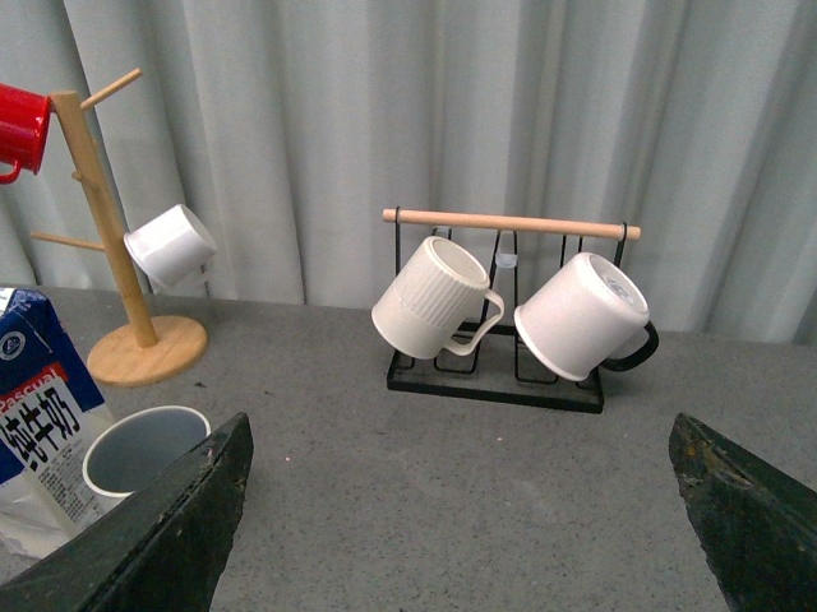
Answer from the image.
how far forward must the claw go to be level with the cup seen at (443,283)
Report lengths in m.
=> Around 0.33m forward.
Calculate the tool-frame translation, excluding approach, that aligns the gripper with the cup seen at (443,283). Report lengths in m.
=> You'd move 0.02m right and 0.14m down.
